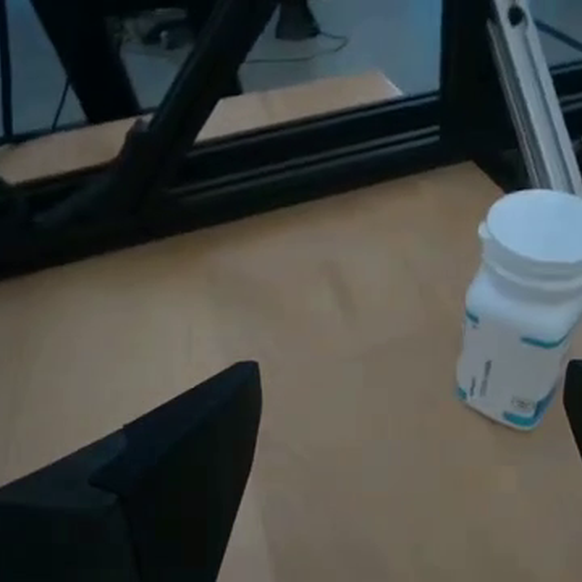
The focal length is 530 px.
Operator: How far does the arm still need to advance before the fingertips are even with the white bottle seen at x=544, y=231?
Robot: About 2.4 inches.
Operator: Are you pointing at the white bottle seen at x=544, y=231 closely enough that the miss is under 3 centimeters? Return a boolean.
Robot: false
